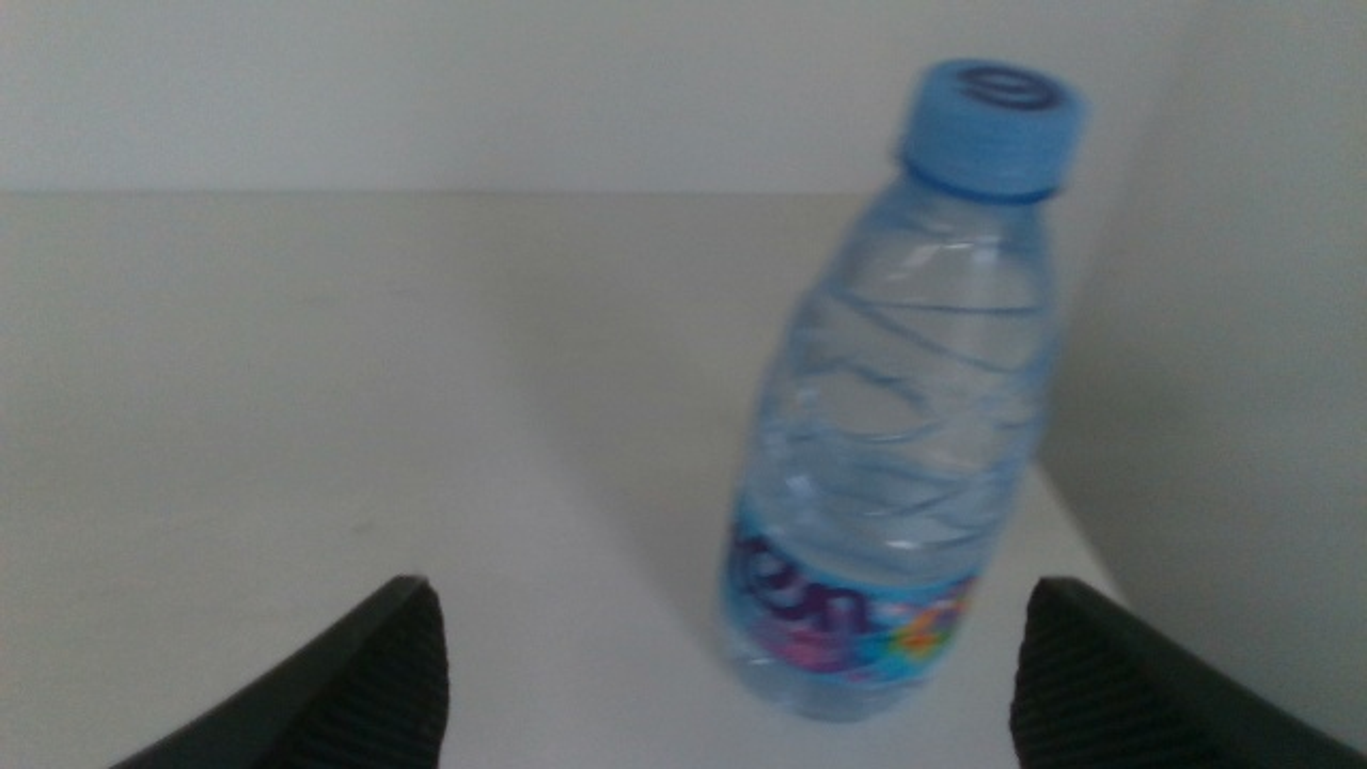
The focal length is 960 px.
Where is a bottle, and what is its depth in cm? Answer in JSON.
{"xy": [900, 413], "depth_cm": 19.6}
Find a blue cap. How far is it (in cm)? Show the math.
Pixel: (994, 127)
Endpoints: (912, 106), (1070, 154)
Span in pixels = sqrt((1070 - 912)^2 + (154 - 106)^2) = 165 px
True span: about 2.9 cm
Distance from the camera = focal length * true span / span in pixels = 960 * 2.9 / 165 = 16.9 cm
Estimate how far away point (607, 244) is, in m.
0.445
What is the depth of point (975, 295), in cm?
18.5
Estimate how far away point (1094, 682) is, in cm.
9.7
